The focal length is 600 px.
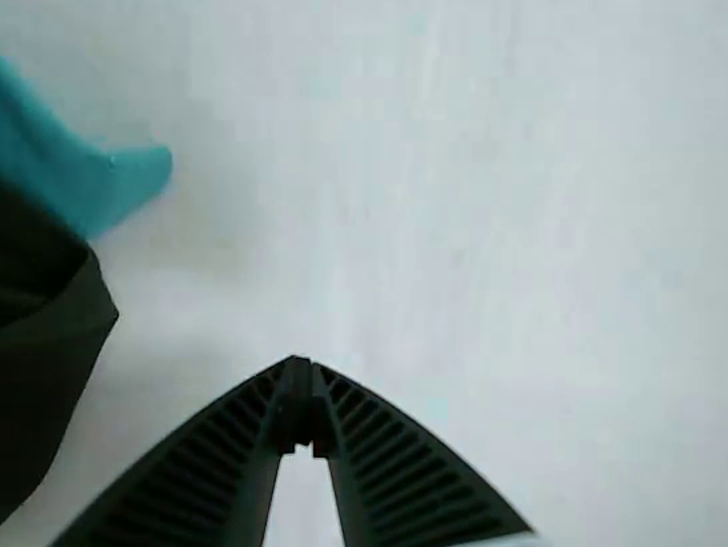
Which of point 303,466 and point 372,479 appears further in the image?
point 303,466

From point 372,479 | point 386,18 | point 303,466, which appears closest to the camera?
point 372,479

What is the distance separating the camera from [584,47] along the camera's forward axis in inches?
5.29

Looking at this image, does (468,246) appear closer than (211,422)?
No

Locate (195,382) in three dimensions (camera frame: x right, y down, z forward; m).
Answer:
(-0.044, 0.029, 0.156)

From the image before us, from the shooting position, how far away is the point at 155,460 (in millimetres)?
94

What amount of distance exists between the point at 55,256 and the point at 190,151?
3.8cm

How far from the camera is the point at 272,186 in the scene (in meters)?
0.141

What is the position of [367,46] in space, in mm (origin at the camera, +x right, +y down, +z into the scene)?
(1, -49, 133)

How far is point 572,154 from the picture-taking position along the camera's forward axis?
5.55 inches

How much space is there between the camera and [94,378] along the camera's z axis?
154 millimetres

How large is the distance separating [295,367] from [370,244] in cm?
3.7

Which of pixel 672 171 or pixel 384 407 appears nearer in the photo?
pixel 384 407

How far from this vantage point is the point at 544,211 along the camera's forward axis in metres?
0.145

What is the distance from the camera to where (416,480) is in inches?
3.63

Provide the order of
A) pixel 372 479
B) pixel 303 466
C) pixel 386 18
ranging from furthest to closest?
pixel 303 466
pixel 386 18
pixel 372 479

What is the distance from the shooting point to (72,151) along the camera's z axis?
0.131m

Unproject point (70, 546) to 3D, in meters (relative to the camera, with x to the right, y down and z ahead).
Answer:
(-0.038, 0.036, 0.077)

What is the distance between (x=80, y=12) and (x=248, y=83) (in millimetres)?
38

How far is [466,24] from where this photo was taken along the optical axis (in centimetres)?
13.2

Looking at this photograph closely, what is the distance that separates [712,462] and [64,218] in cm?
17.9

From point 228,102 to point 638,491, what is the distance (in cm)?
15.0

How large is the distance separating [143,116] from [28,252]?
3.9cm
